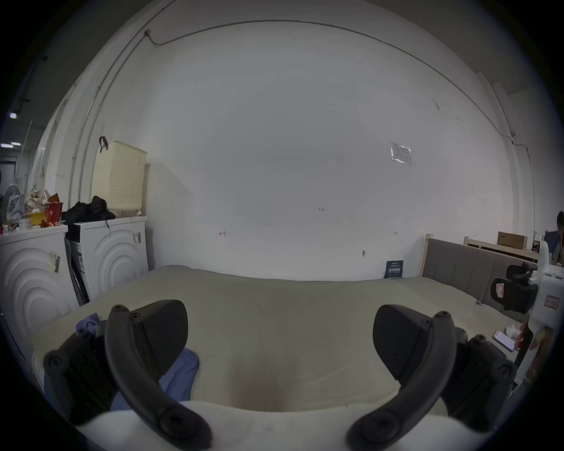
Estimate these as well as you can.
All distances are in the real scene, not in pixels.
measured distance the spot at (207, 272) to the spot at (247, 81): 56.9 inches
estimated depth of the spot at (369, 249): 42.4 inches
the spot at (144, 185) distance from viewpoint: 40.3 inches
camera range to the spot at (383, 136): 39.6 inches
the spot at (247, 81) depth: 37.3 inches
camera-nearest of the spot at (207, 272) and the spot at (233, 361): the spot at (233, 361)
